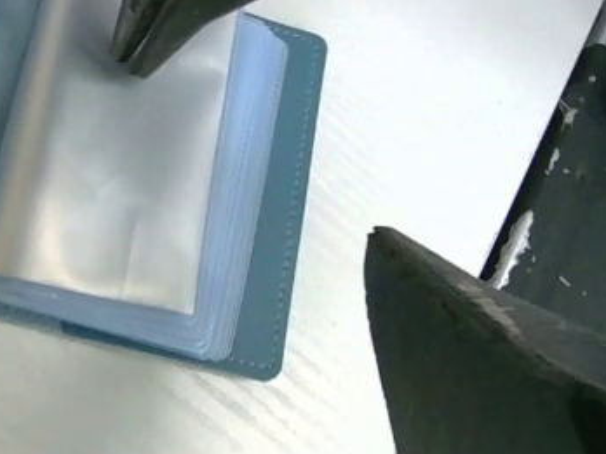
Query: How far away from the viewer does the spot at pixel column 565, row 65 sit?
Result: 11.1 inches
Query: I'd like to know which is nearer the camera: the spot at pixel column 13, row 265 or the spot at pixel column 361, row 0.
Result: the spot at pixel column 13, row 265
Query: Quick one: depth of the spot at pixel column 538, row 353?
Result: 3.6 inches
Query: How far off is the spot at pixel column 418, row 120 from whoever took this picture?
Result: 9.8 inches
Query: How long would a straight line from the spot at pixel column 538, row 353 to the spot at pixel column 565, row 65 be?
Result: 8.4 inches
